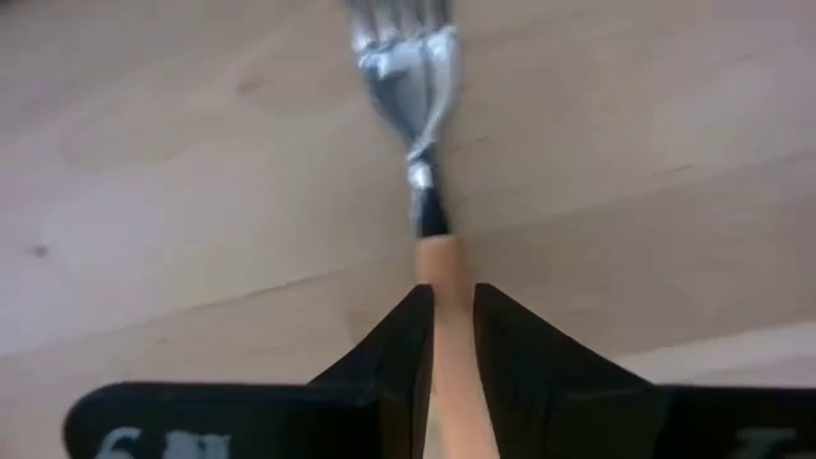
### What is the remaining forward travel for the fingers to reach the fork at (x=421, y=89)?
7 millimetres

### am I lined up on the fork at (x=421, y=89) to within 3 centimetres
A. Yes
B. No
B. No

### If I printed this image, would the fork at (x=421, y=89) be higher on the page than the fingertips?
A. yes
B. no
A. yes

